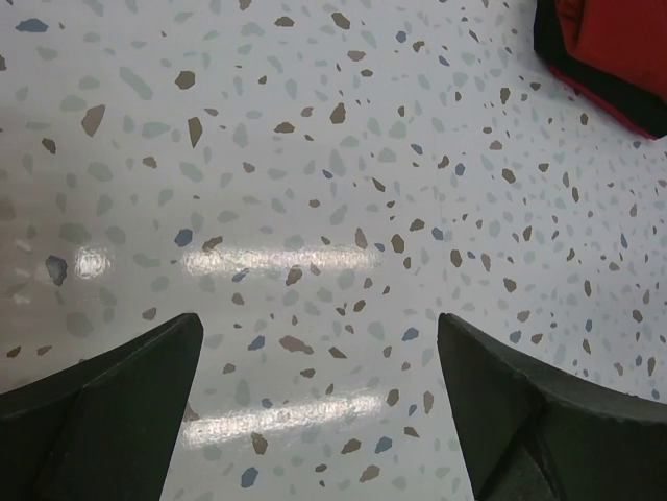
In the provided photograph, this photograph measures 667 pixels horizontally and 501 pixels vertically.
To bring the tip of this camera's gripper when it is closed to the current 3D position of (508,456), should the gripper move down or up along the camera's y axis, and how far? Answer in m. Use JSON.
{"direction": "down", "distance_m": 0.020}

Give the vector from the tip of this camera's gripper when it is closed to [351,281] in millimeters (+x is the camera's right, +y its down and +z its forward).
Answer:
(19, 1, 228)

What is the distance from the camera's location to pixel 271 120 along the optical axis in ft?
1.201

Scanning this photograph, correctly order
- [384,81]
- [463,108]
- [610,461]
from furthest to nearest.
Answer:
1. [463,108]
2. [384,81]
3. [610,461]

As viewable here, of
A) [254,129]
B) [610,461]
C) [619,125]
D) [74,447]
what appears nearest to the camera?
[610,461]

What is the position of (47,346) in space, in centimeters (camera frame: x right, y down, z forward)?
(-20.3, 6.4, 27.8)

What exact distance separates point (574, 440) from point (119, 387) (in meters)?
0.092

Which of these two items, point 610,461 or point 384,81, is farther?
point 384,81

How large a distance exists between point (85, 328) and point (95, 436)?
0.804ft

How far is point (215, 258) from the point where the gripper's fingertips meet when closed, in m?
0.207

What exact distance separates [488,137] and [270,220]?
0.280 meters

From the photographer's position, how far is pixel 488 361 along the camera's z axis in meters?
0.099

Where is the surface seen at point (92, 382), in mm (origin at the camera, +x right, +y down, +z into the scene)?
(-52, 27, 84)

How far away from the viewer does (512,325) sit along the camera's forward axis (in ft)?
1.457

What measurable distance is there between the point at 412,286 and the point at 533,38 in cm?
38.1

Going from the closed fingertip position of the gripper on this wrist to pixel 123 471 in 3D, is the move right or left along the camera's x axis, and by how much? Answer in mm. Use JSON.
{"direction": "left", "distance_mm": 42}

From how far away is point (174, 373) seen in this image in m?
0.123

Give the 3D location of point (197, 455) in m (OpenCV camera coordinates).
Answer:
(-0.108, 0.153, 0.306)

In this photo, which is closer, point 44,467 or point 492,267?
point 44,467

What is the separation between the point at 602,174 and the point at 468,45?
25.5cm

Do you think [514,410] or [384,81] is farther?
[384,81]

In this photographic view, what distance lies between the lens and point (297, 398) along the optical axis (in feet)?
1.121

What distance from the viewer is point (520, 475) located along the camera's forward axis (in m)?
0.083

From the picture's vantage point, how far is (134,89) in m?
0.324

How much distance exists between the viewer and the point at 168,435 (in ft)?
0.390

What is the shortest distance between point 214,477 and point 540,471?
0.981ft

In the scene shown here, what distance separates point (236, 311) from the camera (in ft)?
1.089
